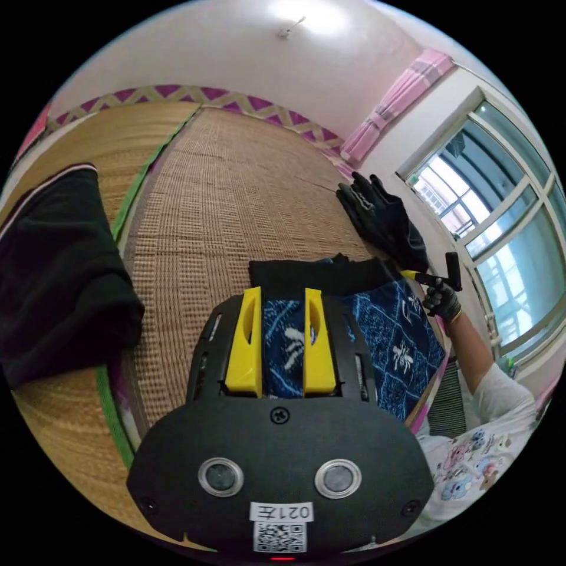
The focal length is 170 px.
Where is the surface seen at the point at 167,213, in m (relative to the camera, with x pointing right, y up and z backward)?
(-0.207, 0.131, -0.232)

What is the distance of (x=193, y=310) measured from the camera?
0.641 ft

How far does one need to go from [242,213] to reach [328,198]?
41.9 centimetres

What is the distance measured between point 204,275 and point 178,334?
91mm

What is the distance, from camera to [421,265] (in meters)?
0.59

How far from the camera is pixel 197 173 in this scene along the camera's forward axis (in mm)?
315

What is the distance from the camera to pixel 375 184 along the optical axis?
47.1 cm

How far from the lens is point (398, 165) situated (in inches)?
45.83

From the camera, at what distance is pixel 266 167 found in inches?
19.20

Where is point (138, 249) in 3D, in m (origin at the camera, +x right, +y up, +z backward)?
(-0.216, 0.057, -0.184)

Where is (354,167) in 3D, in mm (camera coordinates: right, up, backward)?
(851, 1466, -1603)

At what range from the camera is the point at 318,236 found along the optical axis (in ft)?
1.34

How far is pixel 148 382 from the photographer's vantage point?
0.13m

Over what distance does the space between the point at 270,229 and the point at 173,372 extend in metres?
0.30

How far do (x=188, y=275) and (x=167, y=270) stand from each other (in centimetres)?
3.3

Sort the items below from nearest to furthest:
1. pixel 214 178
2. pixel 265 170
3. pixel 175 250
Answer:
pixel 175 250 → pixel 214 178 → pixel 265 170

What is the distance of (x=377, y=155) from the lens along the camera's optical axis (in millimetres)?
1321

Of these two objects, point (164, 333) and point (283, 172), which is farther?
point (283, 172)

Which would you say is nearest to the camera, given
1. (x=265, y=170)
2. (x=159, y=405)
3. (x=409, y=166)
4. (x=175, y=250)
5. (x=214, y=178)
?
(x=159, y=405)

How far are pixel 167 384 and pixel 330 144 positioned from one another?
246.9 cm

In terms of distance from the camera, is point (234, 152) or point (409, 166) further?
point (409, 166)

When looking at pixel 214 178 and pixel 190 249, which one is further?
pixel 214 178

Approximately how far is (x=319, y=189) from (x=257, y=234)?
44.6 cm
